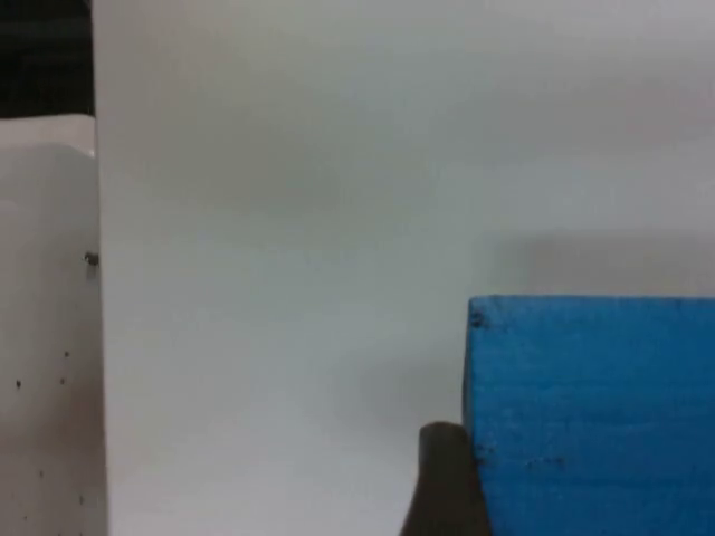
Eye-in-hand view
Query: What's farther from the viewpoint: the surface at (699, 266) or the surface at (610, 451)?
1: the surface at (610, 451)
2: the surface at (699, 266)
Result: 2
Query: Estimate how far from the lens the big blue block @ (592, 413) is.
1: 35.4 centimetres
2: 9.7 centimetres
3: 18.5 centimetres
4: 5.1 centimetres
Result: 2
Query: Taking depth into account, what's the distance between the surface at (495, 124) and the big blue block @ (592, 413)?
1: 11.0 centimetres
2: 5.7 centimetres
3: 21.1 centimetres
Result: 1
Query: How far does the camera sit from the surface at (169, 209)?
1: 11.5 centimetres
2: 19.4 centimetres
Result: 2
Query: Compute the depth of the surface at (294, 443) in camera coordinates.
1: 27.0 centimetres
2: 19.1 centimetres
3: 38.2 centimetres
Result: 2
